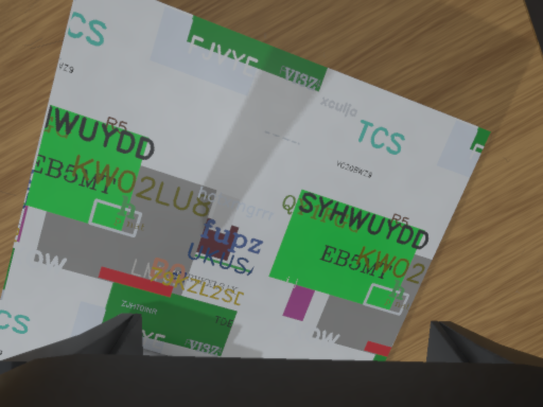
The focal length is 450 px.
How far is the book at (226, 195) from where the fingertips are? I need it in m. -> 0.05m
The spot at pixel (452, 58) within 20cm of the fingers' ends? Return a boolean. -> True
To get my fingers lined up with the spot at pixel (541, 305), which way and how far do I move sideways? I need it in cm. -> Right: 12cm
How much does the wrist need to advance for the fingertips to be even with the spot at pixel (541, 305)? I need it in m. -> 0.05m
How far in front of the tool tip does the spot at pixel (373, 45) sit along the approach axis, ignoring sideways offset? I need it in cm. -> 4cm
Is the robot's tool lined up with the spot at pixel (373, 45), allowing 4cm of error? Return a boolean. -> False
